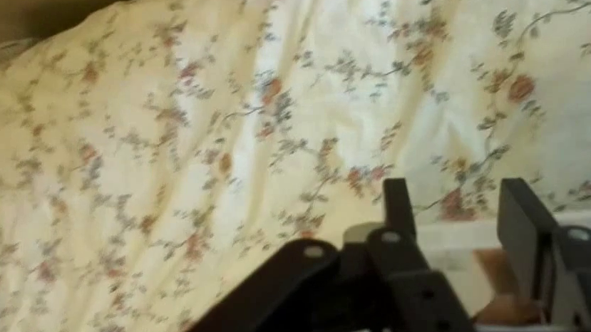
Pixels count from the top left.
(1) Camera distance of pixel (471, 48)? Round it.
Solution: Around 45 centimetres.
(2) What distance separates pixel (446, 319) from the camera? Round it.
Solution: It's about 9 centimetres away.
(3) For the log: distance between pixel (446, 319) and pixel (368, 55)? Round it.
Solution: Around 45 centimetres, point to point.
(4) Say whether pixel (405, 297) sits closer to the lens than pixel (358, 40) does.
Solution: Yes
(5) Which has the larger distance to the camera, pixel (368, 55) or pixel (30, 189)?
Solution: That would be pixel (30, 189).
